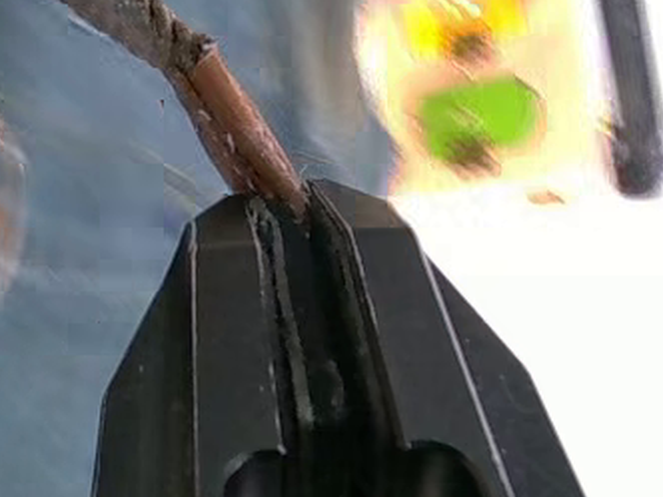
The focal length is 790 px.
**Question:** camera to the spot at pixel <462, 356> distance pls
No need to be exact.
**Answer:** The camera is 0.07m from the spot at pixel <462, 356>.

**Question:** Who's farther from the camera here, the spot at pixel <470, 160> or the spot at pixel <376, 492>?
**Answer:** Farther: the spot at pixel <470, 160>

**Question:** closer one? the spot at pixel <520, 94> / the spot at pixel <288, 382>
**Answer:** Should be the spot at pixel <288, 382>.

**Question:** distance camera the spot at pixel <478, 108>
No need to be exact.
**Answer:** About 0.53m from the camera.

**Question:** How far do you reckon the spot at pixel <480, 368> is from the spot at pixel <520, 94>? No need to be exact.
**Answer:** Roughly 0.48m.

**Question:** What distance is there between the spot at pixel <288, 382> and the spot at pixel <376, 492>? No need to be exact.
**Answer:** About 0.01m.

